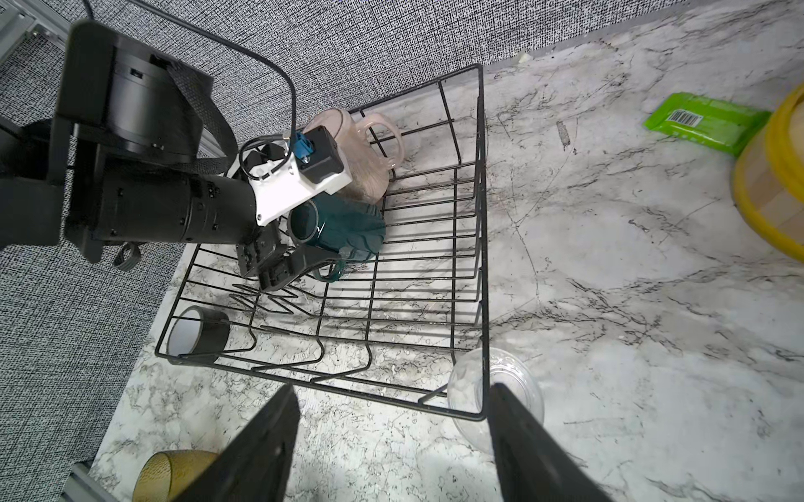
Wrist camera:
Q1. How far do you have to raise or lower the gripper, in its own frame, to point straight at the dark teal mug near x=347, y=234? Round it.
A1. down by 2 inches

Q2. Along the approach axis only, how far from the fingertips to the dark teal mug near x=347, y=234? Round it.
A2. 9 inches

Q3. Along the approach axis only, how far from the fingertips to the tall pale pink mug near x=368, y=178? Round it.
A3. 13 inches

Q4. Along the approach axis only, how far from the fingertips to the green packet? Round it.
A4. 10 inches

